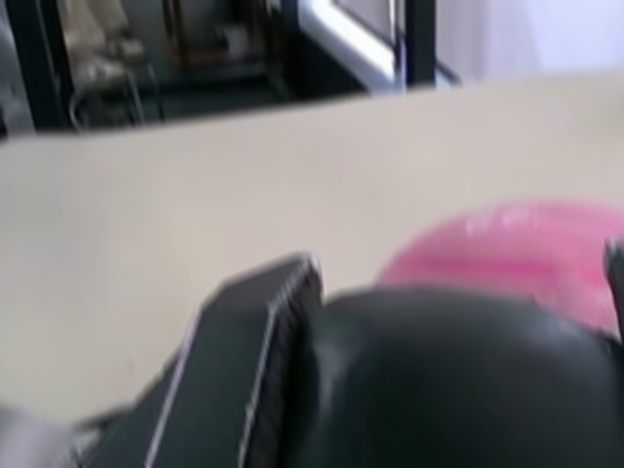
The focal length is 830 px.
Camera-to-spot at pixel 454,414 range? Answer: 6.8 centimeters
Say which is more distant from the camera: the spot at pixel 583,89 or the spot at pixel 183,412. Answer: the spot at pixel 583,89
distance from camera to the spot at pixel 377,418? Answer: 6.9 centimeters
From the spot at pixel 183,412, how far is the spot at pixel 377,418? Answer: 1.6 centimeters
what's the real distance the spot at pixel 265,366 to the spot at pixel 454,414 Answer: 1.7 centimeters
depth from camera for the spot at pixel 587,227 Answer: 28.6 centimeters
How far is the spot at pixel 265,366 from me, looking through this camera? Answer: 7.1 centimeters
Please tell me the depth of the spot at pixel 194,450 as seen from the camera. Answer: 6.3 centimeters
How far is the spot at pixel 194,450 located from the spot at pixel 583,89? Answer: 85.7 centimeters
